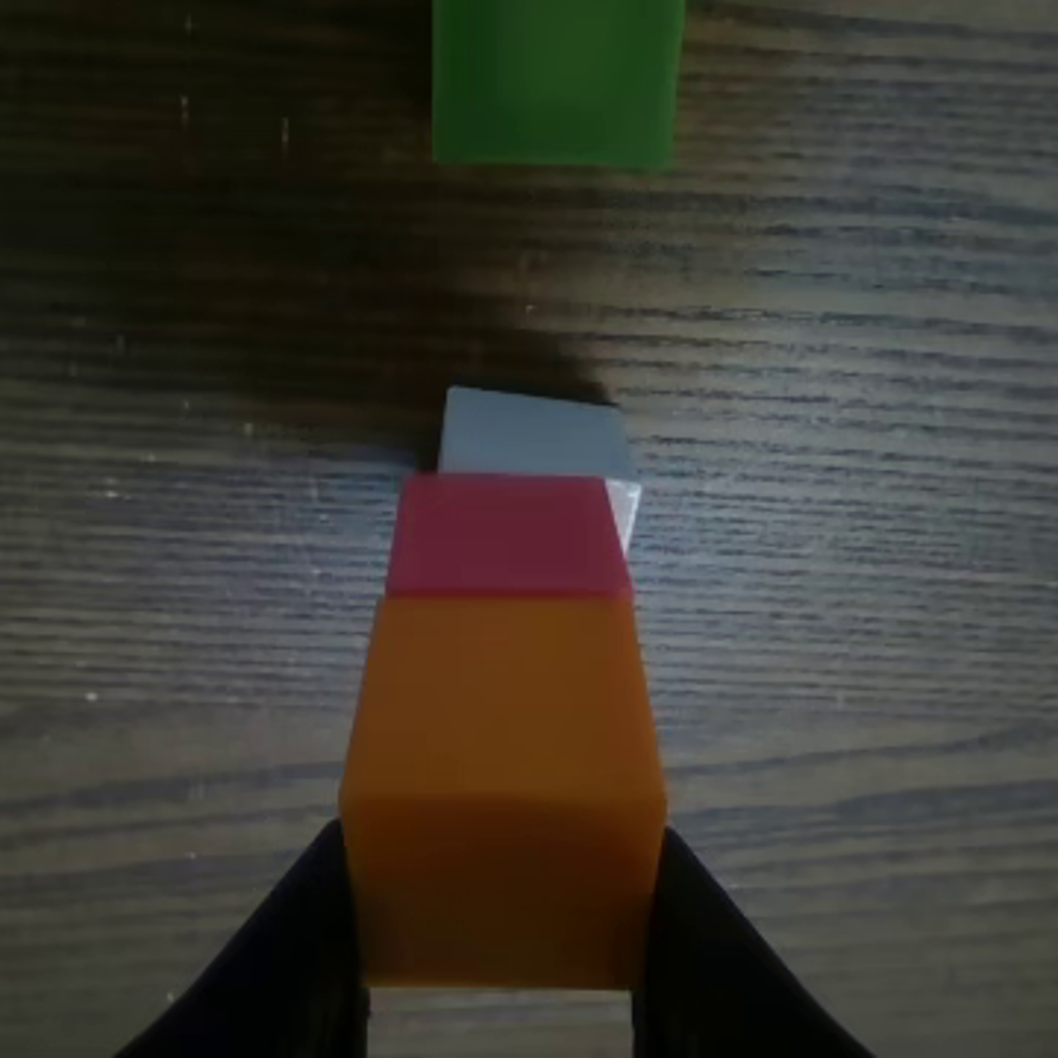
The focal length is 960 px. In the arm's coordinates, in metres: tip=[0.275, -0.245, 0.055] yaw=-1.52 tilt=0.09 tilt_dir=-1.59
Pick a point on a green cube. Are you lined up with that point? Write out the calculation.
Green cube: pixel (556, 69)
Going straight down, the gripper lands at: (489, 883)
Error right in the picture ≈ 0.010 m
Error up in the picture ≈ 0.074 m
Picture right, in the arm's axes = (cos(yaw), sin(yaw)) = (cos(-1.52), sin(-1.52)) = (0.051, -0.999)
Picture up, in the arm's axes = (-sin(yaw), cos(yaw)) = (0.999, 0.051)
Move = error right * picture right + error up * picture up = 0.010 * (0.051, -0.999) + 0.074 * (0.999, 0.051) = (0.074, -0.006) m
Goal = tip + move = (0.275, -0.245) + (0.074, -0.006) = (0.349, -0.251) m
Length of the move = sqrt(0.074^2 + (-0.006)^2) = 0.074 m
Lined up (within 0.02 m)? 0.074 >= 0.02, so no
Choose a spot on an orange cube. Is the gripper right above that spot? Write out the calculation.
Orange cube: pixel (504, 780)
Going straight down, the gripper lands at: (489, 883)
Error right in the picture ≈ 0.001 m
Error up in the picture ≈ 0.021 m
Picture right, in the arm's axes = (cos(yaw), sin(yaw)) = (cos(-1.52), sin(-1.52)) = (0.051, -0.999)
Picture up, in the arm's axes = (-sin(yaw), cos(yaw)) = (0.999, 0.051)
Move = error right * picture right + error up * picture up = 0.001 * (0.051, -0.999) + 0.021 * (0.999, 0.051) = (0.021, 0.000) m
Goal = tip + move = (0.275, -0.245) + (0.021, 0.000) = (0.296, -0.245) m
Length of the move = sqrt(0.021^2 + 0.000^2) = 0.021 m
Lined up (within 0.02 m)? 0.021 >= 0.02, so no
